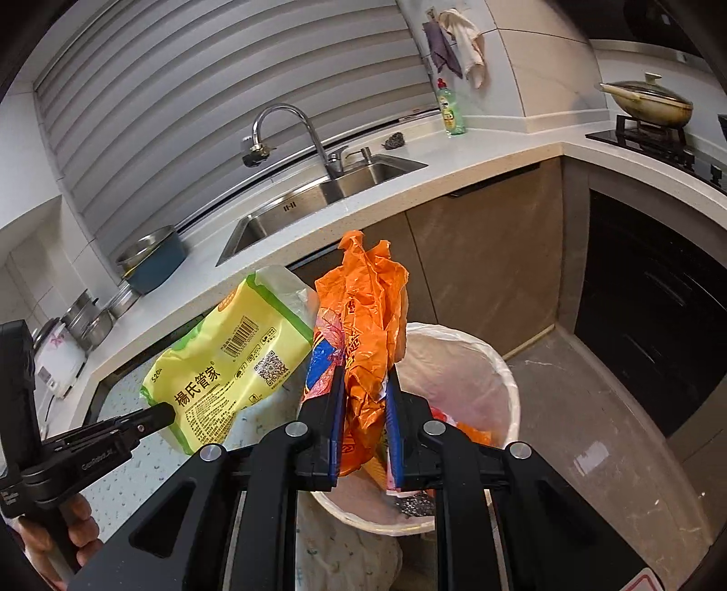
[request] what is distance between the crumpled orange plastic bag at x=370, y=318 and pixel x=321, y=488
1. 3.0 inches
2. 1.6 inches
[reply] 1.
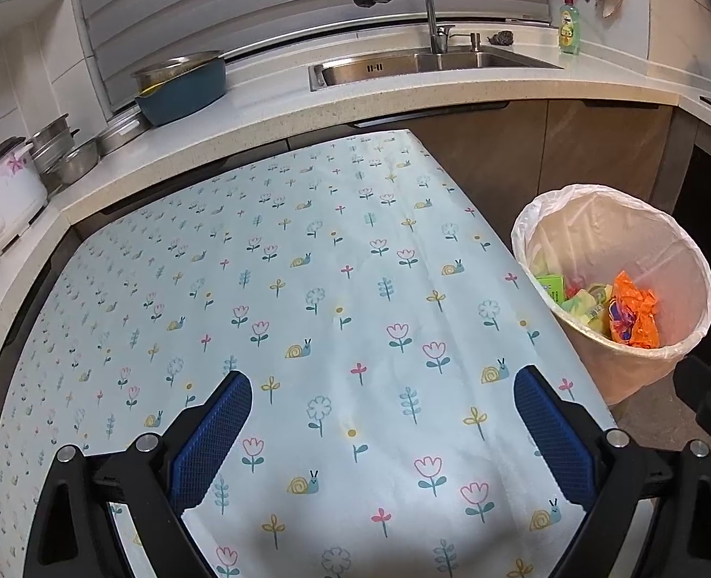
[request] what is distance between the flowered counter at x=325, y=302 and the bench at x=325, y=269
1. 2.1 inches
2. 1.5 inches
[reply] 2.
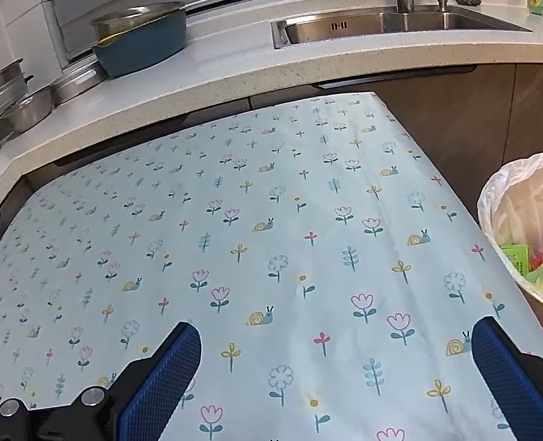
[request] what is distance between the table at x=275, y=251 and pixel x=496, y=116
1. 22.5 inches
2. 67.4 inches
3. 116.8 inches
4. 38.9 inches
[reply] 1.
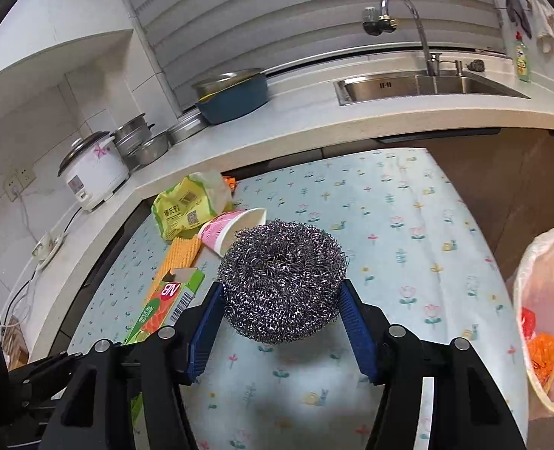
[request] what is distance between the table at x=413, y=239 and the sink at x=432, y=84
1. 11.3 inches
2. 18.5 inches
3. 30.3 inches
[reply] 3.
